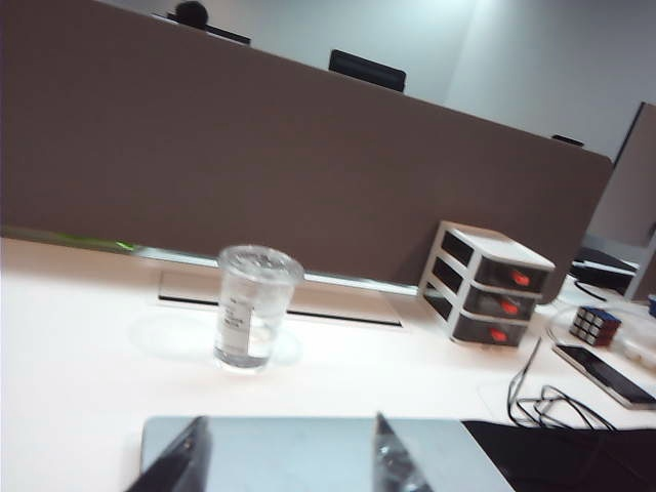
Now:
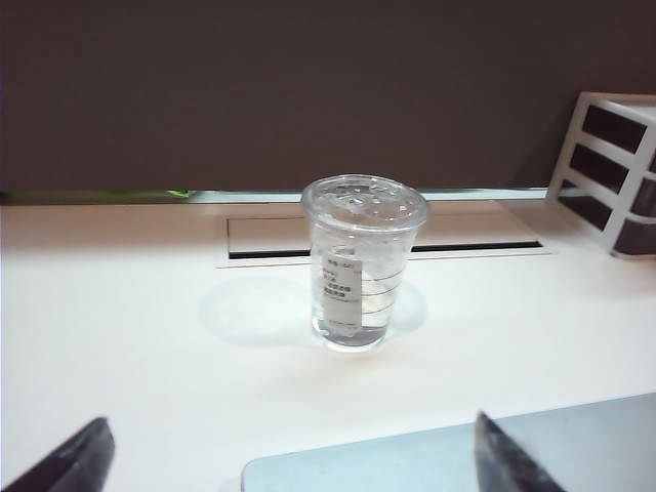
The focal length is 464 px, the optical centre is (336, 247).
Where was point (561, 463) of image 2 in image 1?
[357, 444]
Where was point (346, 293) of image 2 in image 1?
[240, 324]
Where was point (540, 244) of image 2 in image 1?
[401, 325]
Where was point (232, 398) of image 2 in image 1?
[144, 387]
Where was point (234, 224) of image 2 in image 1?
[166, 276]
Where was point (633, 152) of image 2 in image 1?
[466, 266]
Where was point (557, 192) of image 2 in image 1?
[423, 291]
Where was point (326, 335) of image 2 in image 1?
[223, 358]
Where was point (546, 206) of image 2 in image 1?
[415, 301]
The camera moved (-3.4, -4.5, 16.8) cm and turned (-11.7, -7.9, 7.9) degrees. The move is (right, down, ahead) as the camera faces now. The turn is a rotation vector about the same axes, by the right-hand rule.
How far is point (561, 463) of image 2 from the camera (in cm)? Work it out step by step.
Same point in image 1: (357, 444)
Lens distortion: small
Corrected for the turn = (357, 444) rotated by (11.7, 7.9, -7.9) degrees = (438, 334)
Parallax in y = 334 - 463 = -129 px
Pixels from centre = 334 - 247 = 87 px
Depth = (focal length * move down - pixels from centre * move ahead) / parallax = (464 * (-4.5) - 87 * 16.8) / (-129) = (-2088 - 1461.6) / (-129) = -3549.6 / (-129) = 27.5 cm
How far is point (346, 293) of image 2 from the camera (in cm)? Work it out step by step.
Same point in image 1: (240, 324)
Lens distortion: small
Corrected for the turn = (240, 324) rotated by (11.7, 7.9, -7.9) degrees = (311, 236)
Parallax in y = 236 - 293 = -57 px
Pixels from centre = 236 - 247 = -11 px
Depth = (focal length * move down - pixels from centre * move ahead) / parallax = (464 * (-4.5) - (-11) * 16.8) / (-57) = (-2088 - (-184.8)) / (-57) = -1903.2 / (-57) = 33.4 cm
